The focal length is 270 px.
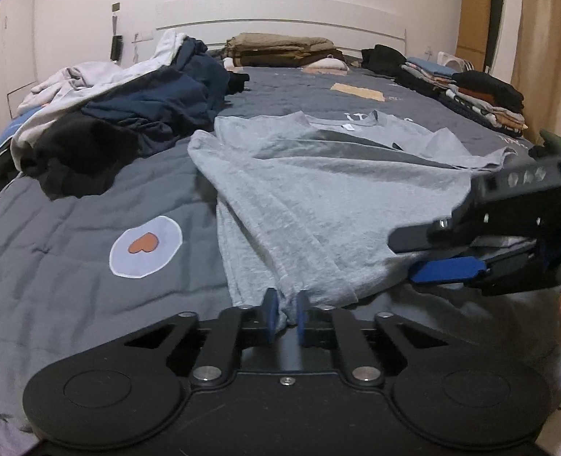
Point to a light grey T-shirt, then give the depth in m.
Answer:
(316, 193), 0.238 m

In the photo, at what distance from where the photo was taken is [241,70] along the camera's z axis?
1.13 meters

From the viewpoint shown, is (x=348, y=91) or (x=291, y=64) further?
(x=291, y=64)

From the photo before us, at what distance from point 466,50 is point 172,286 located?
7.796ft

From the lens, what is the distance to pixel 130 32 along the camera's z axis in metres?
1.25

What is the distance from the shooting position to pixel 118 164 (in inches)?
11.83

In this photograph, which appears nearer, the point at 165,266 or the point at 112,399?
the point at 112,399

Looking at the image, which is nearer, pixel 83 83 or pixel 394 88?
pixel 83 83

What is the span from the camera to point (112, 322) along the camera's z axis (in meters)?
0.15

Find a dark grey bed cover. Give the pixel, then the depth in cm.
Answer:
(80, 222), 22.2 cm

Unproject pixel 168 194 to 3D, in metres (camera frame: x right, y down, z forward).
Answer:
(-0.117, -0.035, 0.264)

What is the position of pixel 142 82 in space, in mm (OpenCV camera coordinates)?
(-239, -251, 376)

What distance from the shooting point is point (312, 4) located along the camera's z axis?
1289 mm

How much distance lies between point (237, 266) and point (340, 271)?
0.218ft

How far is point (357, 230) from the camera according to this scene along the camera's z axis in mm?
203

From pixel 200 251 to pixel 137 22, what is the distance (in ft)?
6.32

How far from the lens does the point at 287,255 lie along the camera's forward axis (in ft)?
0.57

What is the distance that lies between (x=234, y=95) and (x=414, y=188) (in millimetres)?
554

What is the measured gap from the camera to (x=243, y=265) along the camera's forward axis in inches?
6.98
